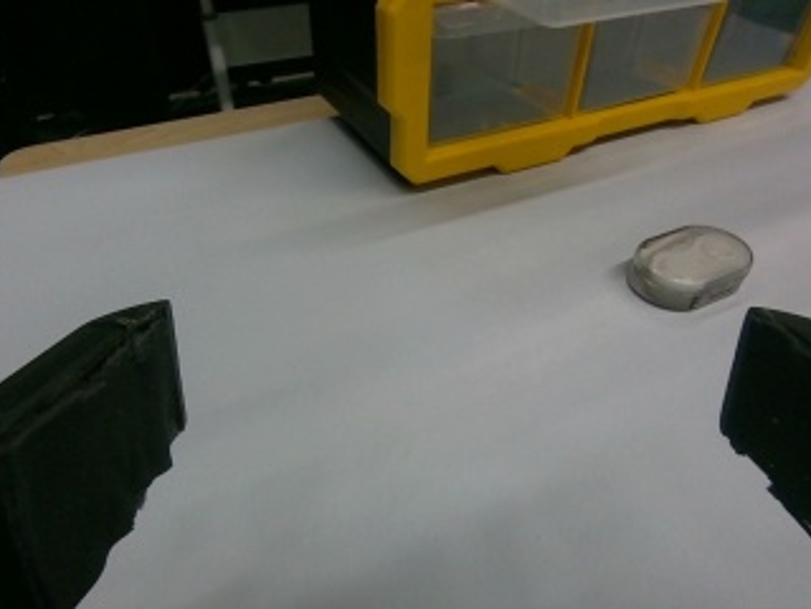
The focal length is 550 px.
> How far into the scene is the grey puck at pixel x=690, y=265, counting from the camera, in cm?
27.0
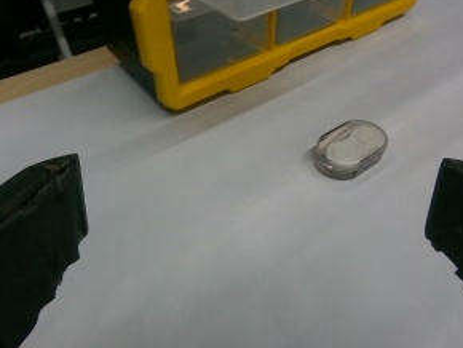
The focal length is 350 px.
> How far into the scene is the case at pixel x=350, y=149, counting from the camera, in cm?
27.4
